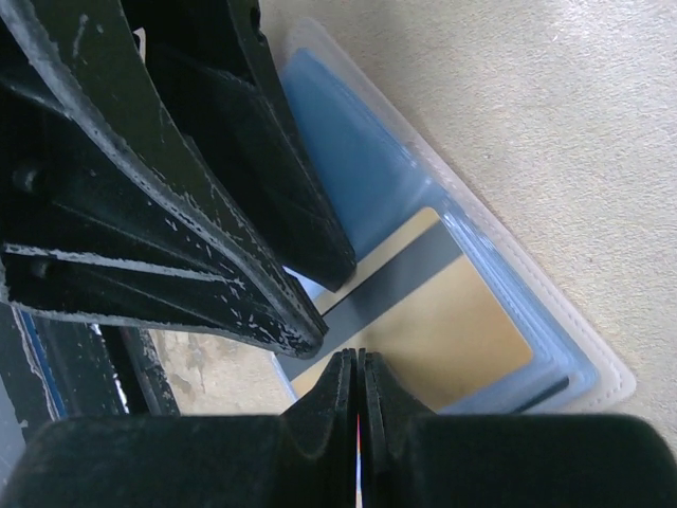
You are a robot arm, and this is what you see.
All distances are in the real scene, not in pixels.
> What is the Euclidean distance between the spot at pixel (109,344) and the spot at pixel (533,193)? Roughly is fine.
230 millimeters
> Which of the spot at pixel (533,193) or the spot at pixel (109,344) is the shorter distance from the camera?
the spot at pixel (533,193)
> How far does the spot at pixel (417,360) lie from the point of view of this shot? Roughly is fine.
153 millimeters
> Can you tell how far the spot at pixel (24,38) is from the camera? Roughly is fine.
67 millimeters
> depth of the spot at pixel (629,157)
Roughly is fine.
122 millimeters
